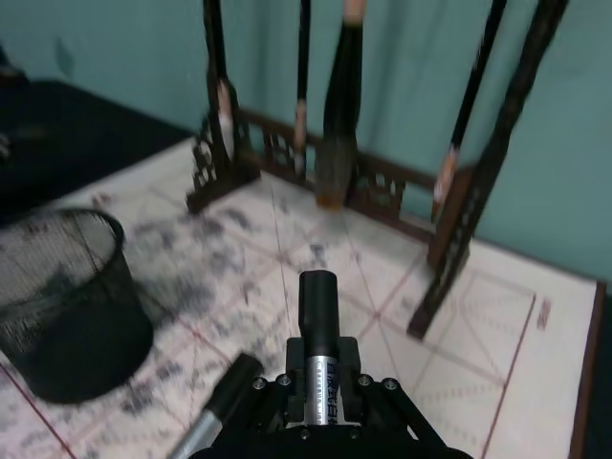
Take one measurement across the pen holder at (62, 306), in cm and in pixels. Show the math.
Real size ~ 12.3 cm
Opposite edges: (38, 213), (95, 397)
Size in the image = sqrt((95 - 38)**2 + (397 - 213)**2) = 193 px
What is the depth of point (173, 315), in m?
0.291
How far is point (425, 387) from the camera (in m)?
0.250
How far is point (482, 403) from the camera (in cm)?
24.2
